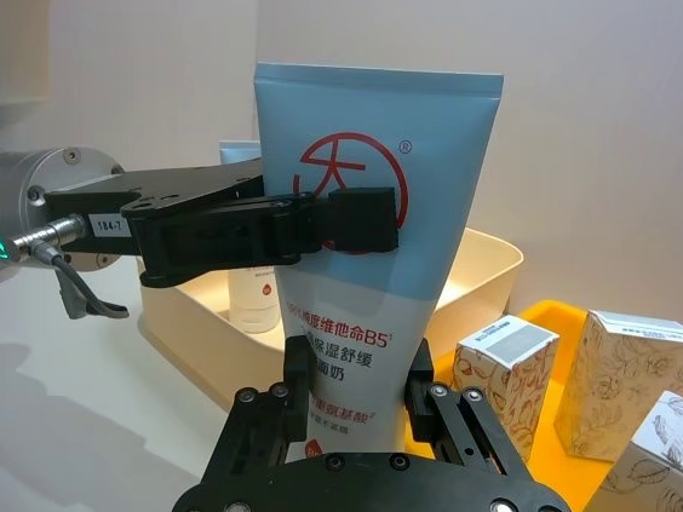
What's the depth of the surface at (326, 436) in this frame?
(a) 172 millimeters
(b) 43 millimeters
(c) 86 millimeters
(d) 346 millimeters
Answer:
a
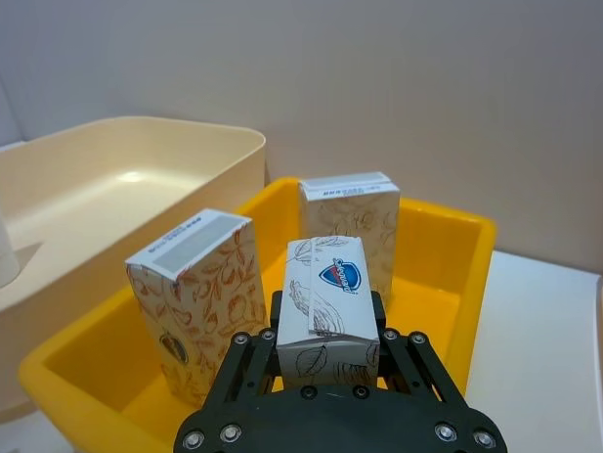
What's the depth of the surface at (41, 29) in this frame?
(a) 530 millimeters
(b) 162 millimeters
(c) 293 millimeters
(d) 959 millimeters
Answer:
a
